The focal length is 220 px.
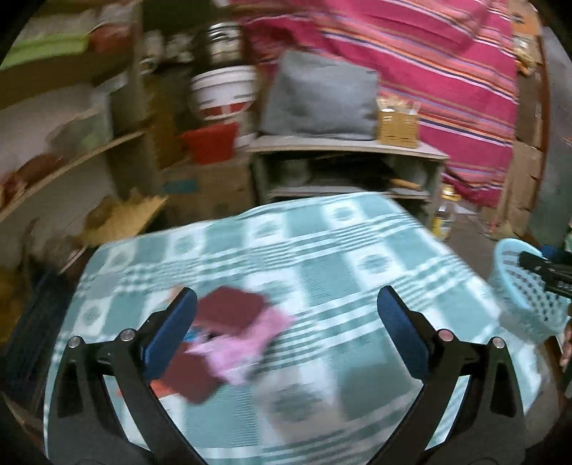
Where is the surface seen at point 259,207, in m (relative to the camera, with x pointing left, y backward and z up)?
(0.052, -0.438, 0.040)

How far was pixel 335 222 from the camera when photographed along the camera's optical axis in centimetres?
41.9

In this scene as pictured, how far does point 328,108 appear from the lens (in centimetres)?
72.4

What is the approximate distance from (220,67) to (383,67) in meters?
0.745

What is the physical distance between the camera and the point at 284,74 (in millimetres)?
704

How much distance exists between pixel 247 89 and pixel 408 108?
2.177ft

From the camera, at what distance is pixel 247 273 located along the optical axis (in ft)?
1.055

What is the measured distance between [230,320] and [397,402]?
0.611 ft

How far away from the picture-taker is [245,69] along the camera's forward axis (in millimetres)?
750

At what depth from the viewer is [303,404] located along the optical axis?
6.34 inches

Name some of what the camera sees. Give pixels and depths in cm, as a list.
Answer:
- green checked tablecloth (340, 258): 33.7 cm

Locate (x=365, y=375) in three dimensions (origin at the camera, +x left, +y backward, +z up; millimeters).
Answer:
(-81, -178, -151)

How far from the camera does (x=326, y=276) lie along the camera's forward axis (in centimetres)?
30.7

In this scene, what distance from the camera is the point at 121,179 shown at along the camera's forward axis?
0.683 m

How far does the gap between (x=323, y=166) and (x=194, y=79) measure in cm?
73.5

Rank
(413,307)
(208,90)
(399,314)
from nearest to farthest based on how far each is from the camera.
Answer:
(399,314)
(413,307)
(208,90)

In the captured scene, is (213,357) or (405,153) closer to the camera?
(213,357)

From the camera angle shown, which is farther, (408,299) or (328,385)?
(408,299)
